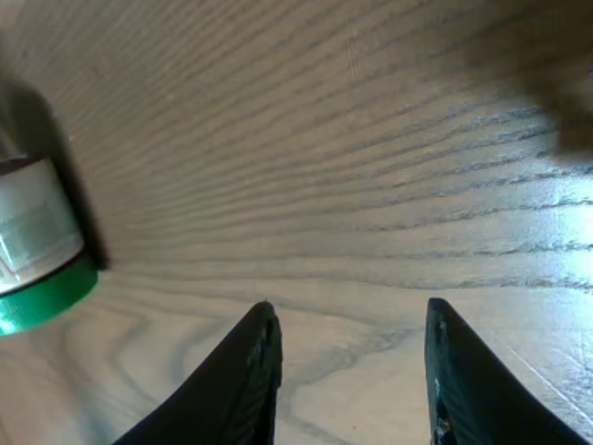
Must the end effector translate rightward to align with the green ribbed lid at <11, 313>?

no

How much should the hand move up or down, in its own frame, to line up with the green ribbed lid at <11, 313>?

Down 4.9 in.

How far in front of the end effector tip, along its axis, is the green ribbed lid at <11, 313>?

5.8 in.

